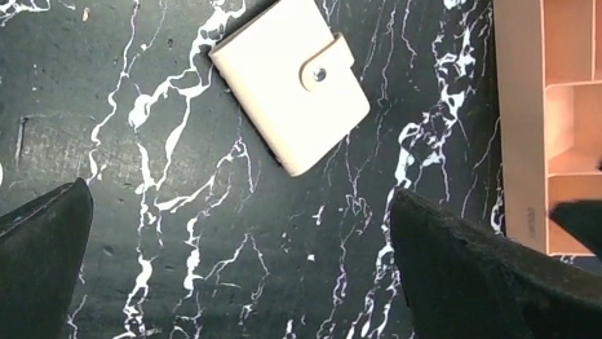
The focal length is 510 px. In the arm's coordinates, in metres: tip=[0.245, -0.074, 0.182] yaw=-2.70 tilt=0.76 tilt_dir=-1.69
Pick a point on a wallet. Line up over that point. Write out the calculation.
Wallet: pixel (286, 67)
Spot straight below the gripper: (111, 95)
Gap right in the picture ≈ 0.105 m
Gap up in the picture ≈ 0.012 m
Picture right, in the arm's axes = (cos(yaw), sin(yaw)) = (cos(-2.70), sin(-2.70)) = (-0.904, -0.427)
Picture up, in the arm's axes = (-sin(yaw), cos(yaw)) = (0.427, -0.904)
Move = gap right × picture right + gap up × picture up = 0.105 × (-0.904, -0.427) + 0.012 × (0.427, -0.904) = (-0.090, -0.056) m
New position = tip + move = (0.245, -0.074) + (-0.090, -0.056) = (0.155, -0.130) m
Length of the move = √((-0.090)² + (-0.056)²) = 0.106 m
Lined up before moving (within 0.02 m)? 0.106 ≥ 0.02, so no
